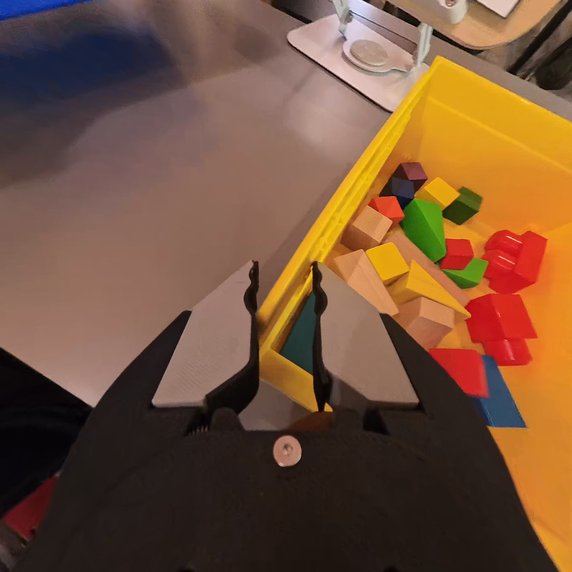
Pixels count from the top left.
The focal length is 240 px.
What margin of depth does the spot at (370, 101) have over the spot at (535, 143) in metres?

0.132m

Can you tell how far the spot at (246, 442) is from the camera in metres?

0.051m

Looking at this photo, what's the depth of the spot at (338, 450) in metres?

0.050m

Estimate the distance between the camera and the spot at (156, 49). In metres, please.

0.312m

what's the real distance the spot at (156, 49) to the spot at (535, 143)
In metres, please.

0.441m

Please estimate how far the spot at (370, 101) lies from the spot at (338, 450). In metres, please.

0.437m

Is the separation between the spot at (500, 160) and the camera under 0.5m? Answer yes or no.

yes

